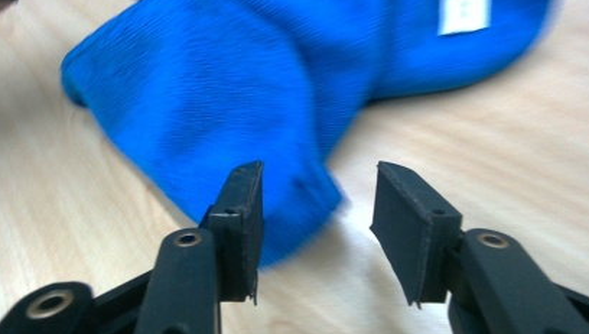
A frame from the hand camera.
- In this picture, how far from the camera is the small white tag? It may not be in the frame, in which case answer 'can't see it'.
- 17.0 cm or so.
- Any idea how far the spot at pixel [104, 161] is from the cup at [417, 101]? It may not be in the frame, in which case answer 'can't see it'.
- can't see it
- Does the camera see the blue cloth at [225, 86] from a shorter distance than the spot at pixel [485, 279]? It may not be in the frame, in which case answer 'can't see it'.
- no
